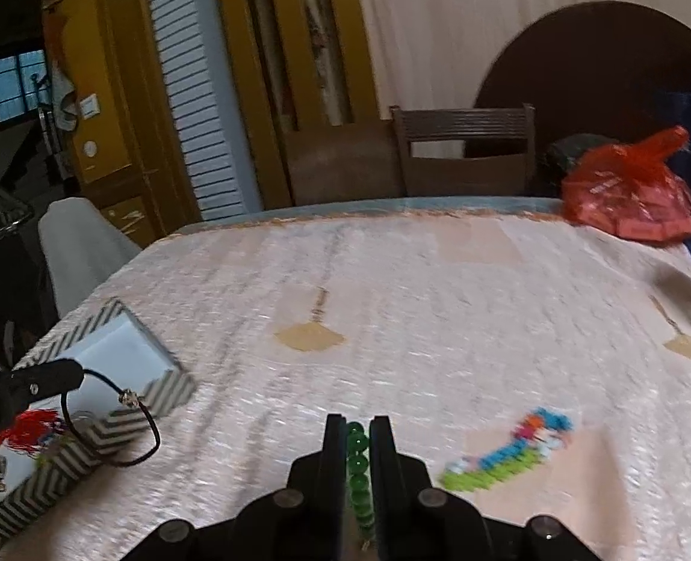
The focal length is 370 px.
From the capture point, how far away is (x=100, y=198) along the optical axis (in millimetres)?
1216

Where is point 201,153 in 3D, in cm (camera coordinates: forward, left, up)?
(118.8, 50.3, 46.2)

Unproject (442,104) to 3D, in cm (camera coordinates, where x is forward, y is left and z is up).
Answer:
(108.3, -31.0, 58.6)

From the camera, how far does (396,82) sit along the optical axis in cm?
107.4

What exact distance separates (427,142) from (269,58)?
1.990 ft

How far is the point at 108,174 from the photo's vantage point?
1.16m

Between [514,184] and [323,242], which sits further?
[514,184]

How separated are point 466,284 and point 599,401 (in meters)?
0.20

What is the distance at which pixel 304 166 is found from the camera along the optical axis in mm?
1124

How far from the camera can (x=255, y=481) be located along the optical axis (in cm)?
21.3

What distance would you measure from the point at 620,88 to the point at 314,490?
126.9cm

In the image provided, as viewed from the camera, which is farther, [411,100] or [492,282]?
[411,100]

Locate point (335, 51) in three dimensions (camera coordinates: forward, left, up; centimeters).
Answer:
(103.0, 3.4, 74.9)

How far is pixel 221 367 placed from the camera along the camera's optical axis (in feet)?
1.08

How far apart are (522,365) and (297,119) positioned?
41.63 inches

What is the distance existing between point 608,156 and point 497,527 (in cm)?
57.7

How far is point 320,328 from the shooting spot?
0.36m

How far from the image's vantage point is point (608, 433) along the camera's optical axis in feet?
0.62

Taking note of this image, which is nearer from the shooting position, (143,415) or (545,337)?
(143,415)

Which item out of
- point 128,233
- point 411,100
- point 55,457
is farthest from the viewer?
point 128,233

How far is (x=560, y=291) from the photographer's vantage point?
0.35 metres

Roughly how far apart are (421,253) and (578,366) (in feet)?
0.84

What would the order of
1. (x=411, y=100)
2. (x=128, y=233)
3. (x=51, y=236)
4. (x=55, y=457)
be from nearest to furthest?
(x=55, y=457) < (x=51, y=236) < (x=411, y=100) < (x=128, y=233)
